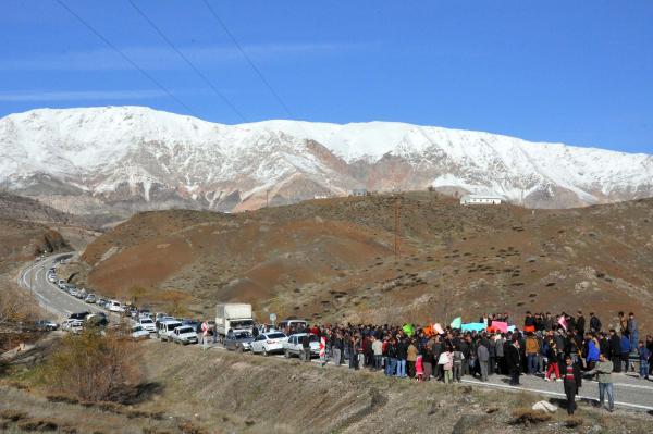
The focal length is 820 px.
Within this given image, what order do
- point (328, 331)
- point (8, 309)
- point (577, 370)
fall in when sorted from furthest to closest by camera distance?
point (8, 309) > point (328, 331) > point (577, 370)

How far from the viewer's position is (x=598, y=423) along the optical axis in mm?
21109

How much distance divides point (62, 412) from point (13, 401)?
3.83 m

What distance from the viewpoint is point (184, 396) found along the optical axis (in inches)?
1852

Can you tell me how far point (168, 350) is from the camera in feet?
192

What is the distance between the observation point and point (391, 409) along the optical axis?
1143 inches

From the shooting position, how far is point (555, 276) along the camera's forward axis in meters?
69.8

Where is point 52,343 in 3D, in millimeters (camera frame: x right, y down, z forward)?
(-23566, 10869, 70438)

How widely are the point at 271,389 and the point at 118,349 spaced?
50.9ft

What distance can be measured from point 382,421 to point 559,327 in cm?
882

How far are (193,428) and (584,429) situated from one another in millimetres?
15403

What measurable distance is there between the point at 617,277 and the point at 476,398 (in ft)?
175

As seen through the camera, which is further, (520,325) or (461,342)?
(520,325)

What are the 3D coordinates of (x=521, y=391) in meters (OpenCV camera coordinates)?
(6.19, 5.52, 25.94)

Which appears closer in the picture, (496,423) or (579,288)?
(496,423)

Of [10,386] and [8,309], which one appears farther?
[8,309]

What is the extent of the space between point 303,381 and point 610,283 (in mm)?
40005

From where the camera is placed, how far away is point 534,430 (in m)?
22.2

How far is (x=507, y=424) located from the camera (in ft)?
76.7

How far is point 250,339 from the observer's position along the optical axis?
5084 centimetres

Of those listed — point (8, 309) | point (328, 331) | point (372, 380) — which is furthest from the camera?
point (8, 309)

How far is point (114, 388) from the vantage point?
49.1m

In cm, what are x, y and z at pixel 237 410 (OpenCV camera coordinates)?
(-430, 940, 3969)
